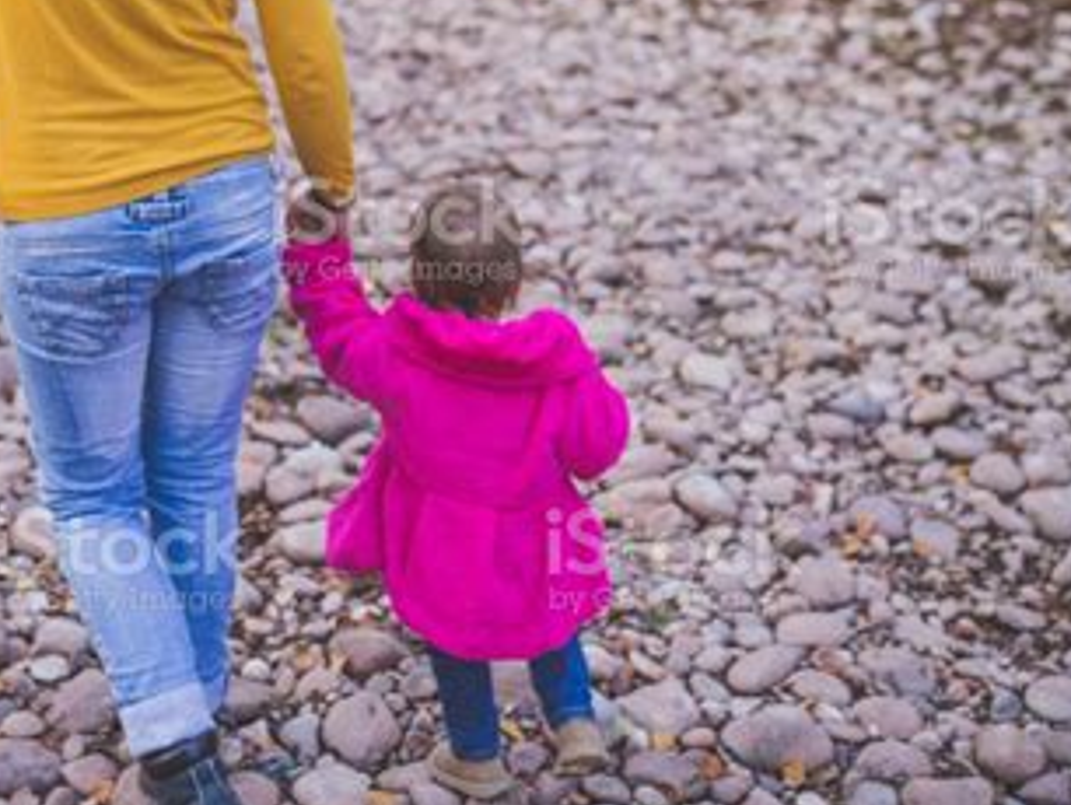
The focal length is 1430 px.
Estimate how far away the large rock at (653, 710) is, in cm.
394.3
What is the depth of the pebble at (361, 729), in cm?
385.0
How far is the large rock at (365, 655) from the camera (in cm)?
413.7
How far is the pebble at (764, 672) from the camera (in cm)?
412.1
